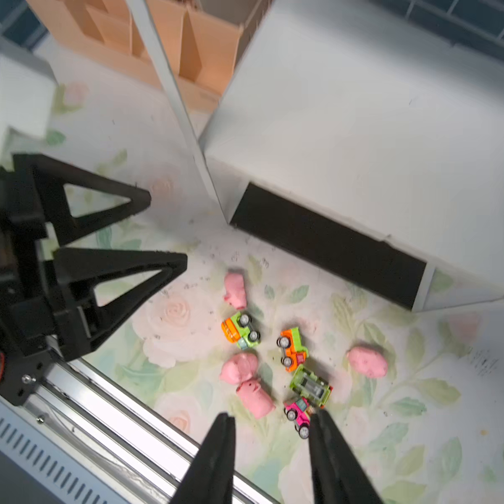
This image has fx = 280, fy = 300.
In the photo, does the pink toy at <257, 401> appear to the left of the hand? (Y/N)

Y.

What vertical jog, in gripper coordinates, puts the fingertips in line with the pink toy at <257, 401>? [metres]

0.212 m down.

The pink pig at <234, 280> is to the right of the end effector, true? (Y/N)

N.

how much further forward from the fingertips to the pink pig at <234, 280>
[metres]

About 0.279 m.

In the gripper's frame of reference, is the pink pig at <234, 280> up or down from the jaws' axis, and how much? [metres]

0.113 m down.

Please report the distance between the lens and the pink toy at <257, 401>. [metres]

About 0.347 m.

